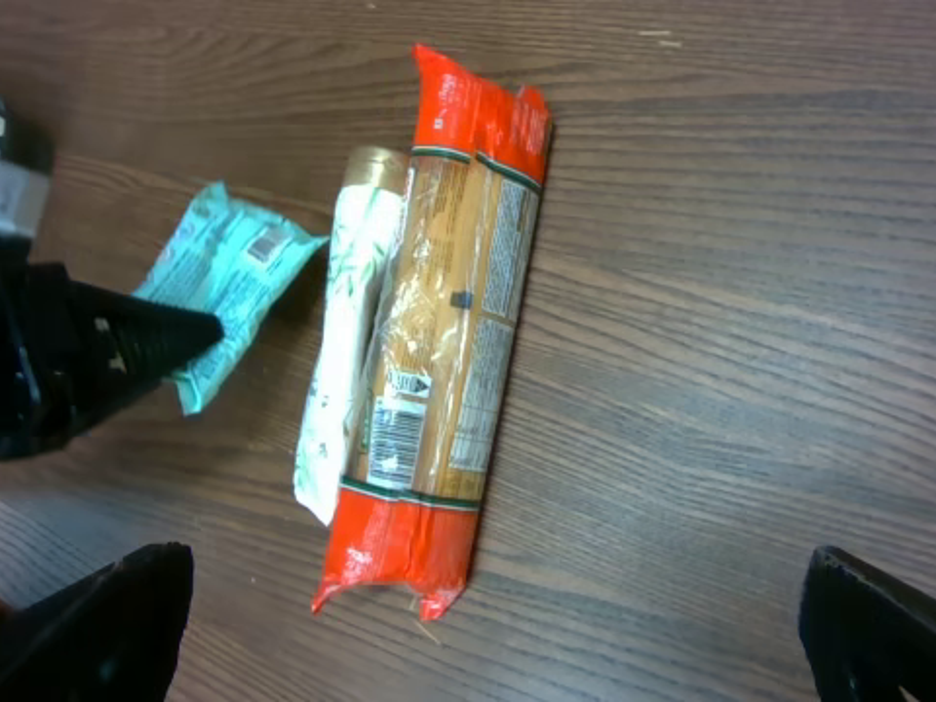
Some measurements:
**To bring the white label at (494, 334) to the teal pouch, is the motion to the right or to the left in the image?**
left

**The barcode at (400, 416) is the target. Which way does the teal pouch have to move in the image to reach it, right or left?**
right

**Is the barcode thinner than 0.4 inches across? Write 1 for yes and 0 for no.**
0

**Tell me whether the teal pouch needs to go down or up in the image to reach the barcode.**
down

